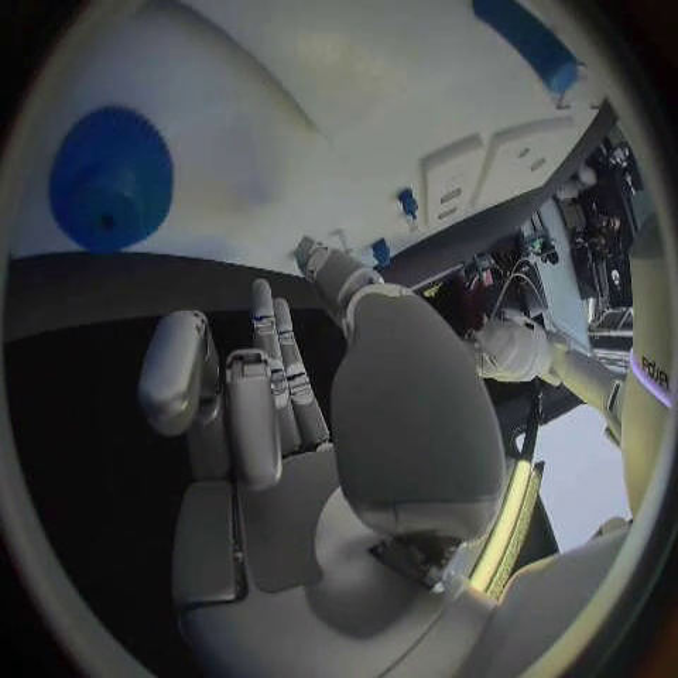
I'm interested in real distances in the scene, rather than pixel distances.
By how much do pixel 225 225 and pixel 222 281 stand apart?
8.6 centimetres

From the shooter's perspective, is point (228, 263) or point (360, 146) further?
point (228, 263)

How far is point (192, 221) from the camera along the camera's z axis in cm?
9.2

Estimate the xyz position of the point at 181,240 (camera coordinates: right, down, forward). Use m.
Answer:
(-0.103, -0.053, 0.099)

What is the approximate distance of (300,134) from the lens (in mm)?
73

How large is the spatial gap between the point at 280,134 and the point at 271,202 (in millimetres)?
45

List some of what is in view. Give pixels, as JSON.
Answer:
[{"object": "blue toothed disc", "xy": [112, 178]}]

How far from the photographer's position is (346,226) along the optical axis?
6.83 inches

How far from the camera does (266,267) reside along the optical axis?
0.19 metres

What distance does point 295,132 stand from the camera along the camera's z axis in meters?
0.07

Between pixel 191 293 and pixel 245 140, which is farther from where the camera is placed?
pixel 191 293

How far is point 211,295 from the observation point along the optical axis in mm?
199

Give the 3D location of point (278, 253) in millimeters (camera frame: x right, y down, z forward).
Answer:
(-52, -65, 174)

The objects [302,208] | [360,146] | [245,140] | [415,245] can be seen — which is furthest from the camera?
[415,245]

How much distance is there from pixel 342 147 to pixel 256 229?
0.08 metres

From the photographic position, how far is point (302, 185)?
0.352 feet

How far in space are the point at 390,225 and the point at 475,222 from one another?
0.19 meters

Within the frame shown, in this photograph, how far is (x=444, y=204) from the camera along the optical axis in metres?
0.17
